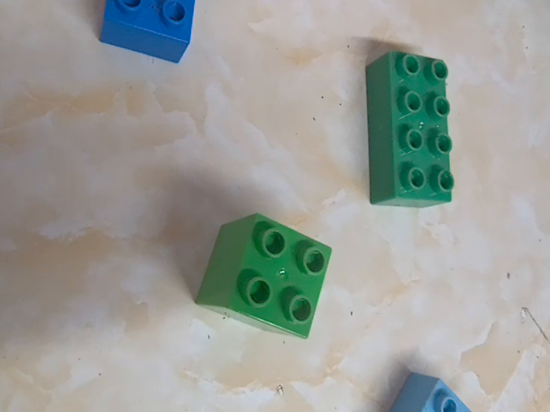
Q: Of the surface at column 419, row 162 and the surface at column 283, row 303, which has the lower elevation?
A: the surface at column 419, row 162
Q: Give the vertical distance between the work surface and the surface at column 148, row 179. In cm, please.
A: 0.0 cm
